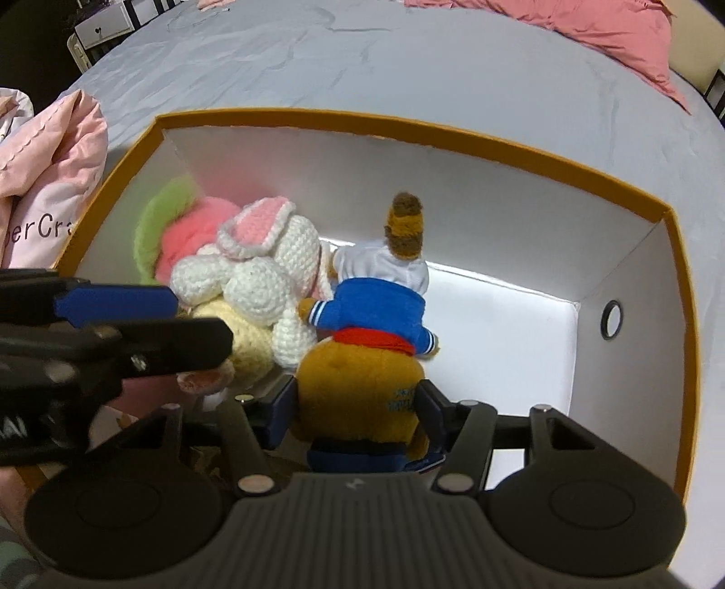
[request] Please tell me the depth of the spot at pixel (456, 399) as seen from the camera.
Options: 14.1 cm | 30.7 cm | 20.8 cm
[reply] 20.8 cm
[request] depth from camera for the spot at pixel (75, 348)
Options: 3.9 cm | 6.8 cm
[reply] 6.8 cm
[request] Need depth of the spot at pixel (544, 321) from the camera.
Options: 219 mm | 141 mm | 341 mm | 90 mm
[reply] 219 mm
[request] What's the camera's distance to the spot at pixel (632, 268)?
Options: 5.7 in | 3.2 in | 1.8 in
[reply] 5.7 in
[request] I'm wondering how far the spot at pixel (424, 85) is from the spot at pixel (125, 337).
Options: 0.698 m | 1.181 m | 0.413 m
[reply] 0.413 m
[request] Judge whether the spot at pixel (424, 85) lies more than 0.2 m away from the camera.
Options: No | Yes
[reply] Yes
